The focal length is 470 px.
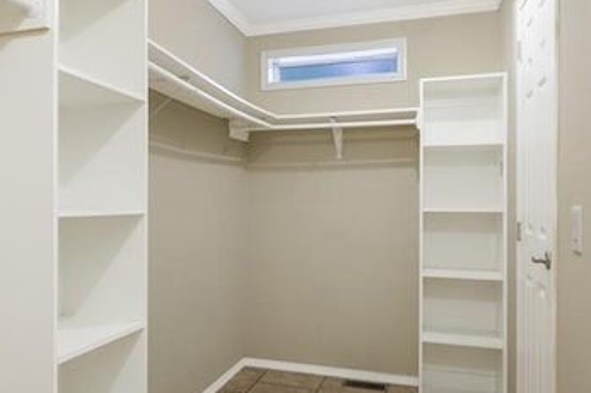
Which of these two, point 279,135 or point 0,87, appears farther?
point 279,135

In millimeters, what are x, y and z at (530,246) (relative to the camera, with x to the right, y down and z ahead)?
(1078, 230, 2298)

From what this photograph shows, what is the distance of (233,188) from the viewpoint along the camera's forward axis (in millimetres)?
3426

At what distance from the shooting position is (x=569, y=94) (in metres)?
1.64

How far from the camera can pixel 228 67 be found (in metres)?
3.37

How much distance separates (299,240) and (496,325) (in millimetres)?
1428

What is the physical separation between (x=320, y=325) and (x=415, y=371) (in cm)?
72

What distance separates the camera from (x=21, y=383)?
1209 millimetres

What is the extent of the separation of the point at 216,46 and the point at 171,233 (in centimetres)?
137

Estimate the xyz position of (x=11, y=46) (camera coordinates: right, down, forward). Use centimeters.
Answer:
(-79, -42, 123)

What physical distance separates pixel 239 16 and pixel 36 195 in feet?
8.67

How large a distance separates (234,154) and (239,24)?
100cm

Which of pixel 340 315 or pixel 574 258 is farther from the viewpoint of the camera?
pixel 340 315

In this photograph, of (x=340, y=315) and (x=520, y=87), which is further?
(x=340, y=315)

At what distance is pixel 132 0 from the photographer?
1591mm

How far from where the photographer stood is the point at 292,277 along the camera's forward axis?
364 cm

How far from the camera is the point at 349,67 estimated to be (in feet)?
11.9

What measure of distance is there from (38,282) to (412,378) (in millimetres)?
2838

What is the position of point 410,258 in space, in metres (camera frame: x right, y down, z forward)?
(0.80, 0.44, 3.42)

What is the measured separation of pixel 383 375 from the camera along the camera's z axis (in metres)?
3.45

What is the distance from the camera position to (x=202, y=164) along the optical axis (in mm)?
2949

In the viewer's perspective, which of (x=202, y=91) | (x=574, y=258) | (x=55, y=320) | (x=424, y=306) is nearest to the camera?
(x=55, y=320)

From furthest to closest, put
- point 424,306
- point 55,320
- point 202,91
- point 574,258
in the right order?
point 424,306 > point 202,91 > point 574,258 > point 55,320
